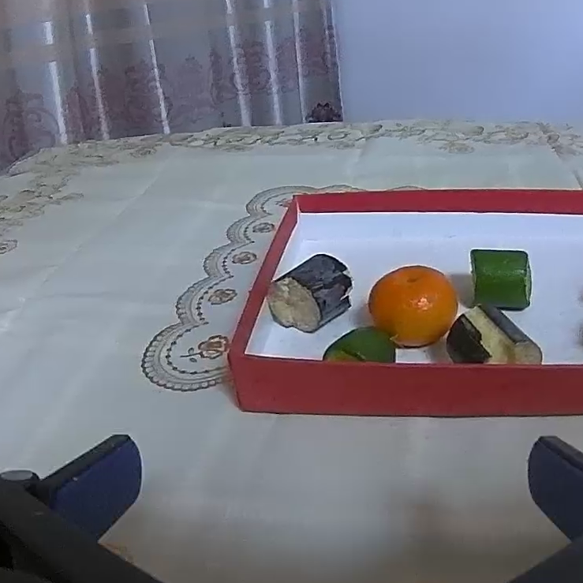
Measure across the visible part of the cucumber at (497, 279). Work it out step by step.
Actual span ≈ 3.2 cm
Edges: (472, 279), (530, 279)
Span in the image = 530 - 472 = 58 px
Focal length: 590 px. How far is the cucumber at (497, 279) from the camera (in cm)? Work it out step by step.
Depth = focal length * actual span / span in the image = 590 * 3.2 / 58 = 32.6 cm
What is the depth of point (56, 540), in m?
0.072
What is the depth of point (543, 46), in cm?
108.9
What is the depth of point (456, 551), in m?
0.194
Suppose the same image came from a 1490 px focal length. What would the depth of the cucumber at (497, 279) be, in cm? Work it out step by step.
Depth = focal length * actual span / span in the image = 1490 * 3.2 / 58 = 82.2 cm
